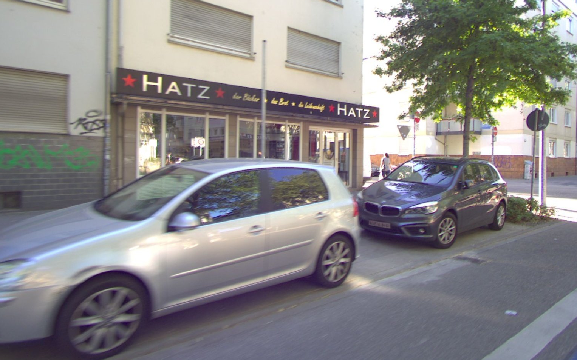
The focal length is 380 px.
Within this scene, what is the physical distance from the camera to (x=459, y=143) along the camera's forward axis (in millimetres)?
30480

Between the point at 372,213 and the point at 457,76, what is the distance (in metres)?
7.28

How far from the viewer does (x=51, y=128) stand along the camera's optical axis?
8.78 meters

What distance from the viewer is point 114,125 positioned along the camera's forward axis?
9.50 meters

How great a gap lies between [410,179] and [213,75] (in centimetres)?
669

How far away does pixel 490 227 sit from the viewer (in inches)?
333

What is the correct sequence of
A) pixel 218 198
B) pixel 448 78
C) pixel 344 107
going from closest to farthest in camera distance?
1. pixel 218 198
2. pixel 448 78
3. pixel 344 107

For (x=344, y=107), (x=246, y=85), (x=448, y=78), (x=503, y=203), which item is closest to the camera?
(x=503, y=203)

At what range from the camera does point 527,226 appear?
8611mm

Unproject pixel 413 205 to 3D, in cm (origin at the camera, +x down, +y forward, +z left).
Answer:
(41, 643, -214)

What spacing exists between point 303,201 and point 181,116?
28.1 feet

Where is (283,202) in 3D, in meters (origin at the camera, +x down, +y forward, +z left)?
(0.29, 5.08, 0.06)

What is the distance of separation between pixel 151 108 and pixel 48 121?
236 cm

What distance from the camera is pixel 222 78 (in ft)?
37.0

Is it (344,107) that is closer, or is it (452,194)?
(452,194)

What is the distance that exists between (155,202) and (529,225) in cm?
881

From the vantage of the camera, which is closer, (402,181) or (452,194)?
(452,194)

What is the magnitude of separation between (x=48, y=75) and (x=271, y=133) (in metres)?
11.6

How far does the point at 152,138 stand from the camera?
51.1 ft

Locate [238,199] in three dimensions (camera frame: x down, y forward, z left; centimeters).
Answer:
(23, 463, 61)

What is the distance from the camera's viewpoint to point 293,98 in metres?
12.5

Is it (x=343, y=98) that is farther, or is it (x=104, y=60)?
(x=343, y=98)

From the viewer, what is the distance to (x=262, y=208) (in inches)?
213
